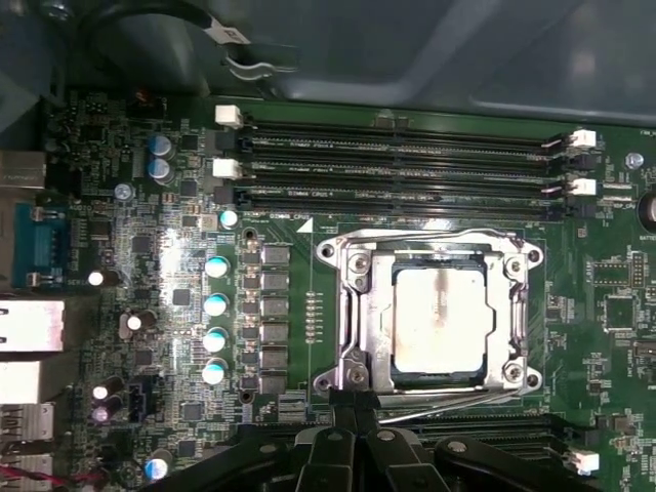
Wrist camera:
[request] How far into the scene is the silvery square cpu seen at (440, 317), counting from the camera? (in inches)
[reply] 6.7
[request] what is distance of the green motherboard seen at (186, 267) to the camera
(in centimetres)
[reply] 16.6
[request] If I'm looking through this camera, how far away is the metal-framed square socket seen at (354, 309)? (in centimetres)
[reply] 17.0
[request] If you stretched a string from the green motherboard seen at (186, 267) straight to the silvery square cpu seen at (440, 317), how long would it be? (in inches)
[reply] 4.2
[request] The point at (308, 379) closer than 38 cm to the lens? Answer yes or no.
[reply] yes
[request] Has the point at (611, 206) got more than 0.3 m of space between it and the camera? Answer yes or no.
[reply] no
